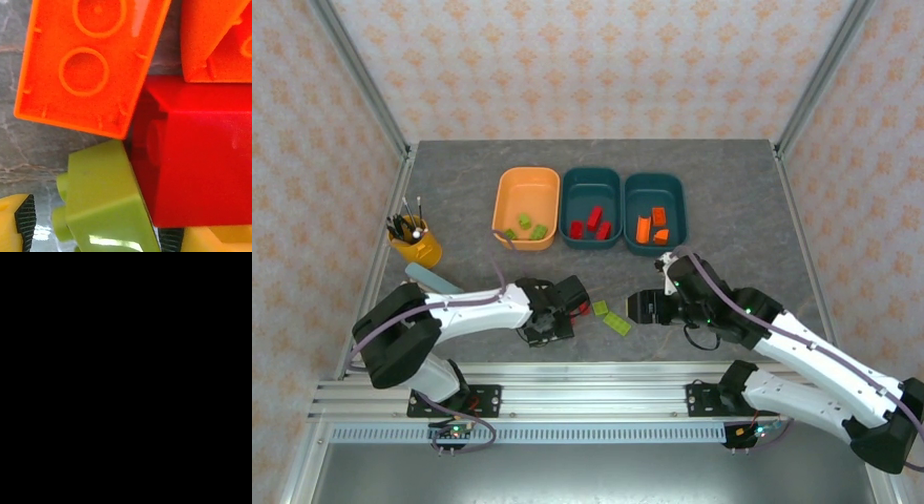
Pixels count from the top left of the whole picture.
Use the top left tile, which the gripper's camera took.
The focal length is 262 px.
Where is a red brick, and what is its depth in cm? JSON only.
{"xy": [223, 157], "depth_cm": 5.9}
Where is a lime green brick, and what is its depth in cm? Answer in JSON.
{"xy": [106, 205], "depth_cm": 6.3}
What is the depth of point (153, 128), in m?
0.06
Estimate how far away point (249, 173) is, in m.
0.06
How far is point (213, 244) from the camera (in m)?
0.06
